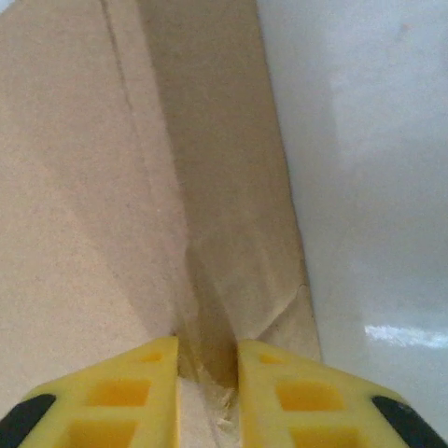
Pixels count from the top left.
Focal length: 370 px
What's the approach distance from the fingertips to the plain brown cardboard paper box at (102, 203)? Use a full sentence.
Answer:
Moving straight along its axis, the tool tip reaches the level of the plain brown cardboard paper box at (102, 203) after 4.5 cm.
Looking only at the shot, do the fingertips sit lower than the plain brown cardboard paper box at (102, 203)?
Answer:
Yes.
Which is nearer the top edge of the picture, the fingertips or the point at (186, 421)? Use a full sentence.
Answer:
The fingertips are nearer the top of the picture than the point at (186, 421).
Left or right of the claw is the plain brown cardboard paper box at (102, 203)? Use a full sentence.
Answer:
Relative to my fingers, the plain brown cardboard paper box at (102, 203) is on my left.
